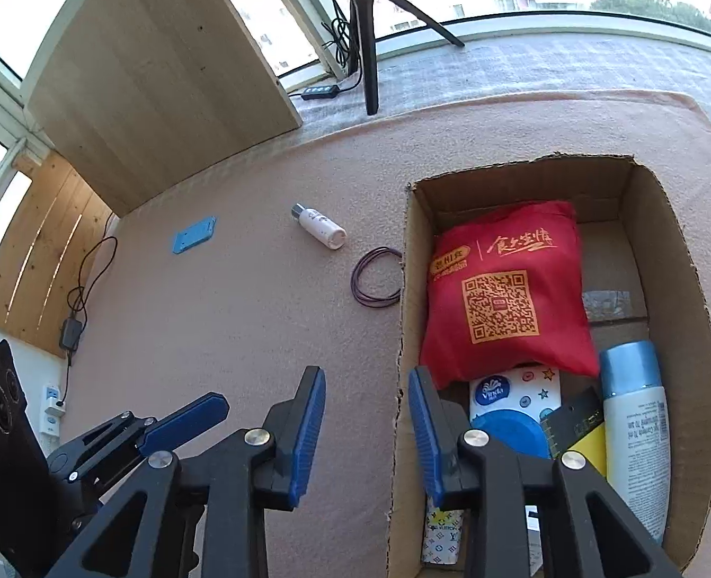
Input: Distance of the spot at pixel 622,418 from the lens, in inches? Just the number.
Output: 4.7
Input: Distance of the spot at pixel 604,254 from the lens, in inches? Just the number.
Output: 7.1
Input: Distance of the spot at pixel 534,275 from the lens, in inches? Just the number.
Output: 6.0
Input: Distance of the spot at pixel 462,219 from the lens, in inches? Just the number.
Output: 8.8
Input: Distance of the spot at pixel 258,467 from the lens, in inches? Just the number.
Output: 2.7
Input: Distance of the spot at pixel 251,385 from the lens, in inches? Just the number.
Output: 10.7
